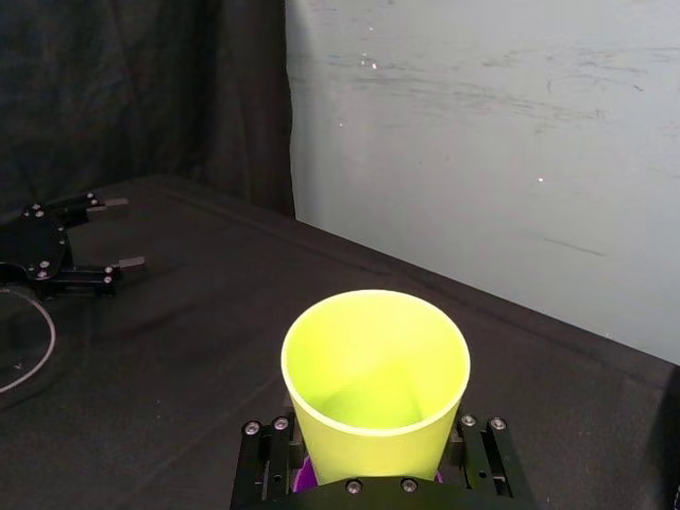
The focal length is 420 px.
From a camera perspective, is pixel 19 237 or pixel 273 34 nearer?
pixel 19 237

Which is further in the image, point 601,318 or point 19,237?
point 601,318

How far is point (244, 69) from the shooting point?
774 mm

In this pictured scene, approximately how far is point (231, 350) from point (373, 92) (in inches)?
22.01

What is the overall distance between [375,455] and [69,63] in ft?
2.48

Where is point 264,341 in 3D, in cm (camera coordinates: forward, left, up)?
(38.0, 7.3, -7.3)

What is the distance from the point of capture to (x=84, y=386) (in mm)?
336

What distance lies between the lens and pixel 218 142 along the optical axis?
84.6cm

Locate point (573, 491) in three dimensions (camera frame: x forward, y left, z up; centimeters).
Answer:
(25.3, -14.0, -14.0)

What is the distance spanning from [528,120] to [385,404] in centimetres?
54.5

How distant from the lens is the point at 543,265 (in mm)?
654

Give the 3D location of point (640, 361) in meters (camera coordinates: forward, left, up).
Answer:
(0.345, -0.246, -0.083)

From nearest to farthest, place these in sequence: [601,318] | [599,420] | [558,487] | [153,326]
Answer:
[558,487]
[599,420]
[153,326]
[601,318]

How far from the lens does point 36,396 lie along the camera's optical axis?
32.7cm

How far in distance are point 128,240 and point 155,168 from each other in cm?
28.0

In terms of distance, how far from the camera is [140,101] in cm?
71.8

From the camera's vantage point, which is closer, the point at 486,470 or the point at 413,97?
the point at 486,470

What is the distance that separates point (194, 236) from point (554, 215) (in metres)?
0.52

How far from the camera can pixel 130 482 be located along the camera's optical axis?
264mm

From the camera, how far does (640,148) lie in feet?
1.67

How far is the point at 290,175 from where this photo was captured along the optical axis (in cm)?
81.9

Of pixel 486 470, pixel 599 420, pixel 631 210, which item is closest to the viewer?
pixel 486 470

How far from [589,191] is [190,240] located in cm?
54.5
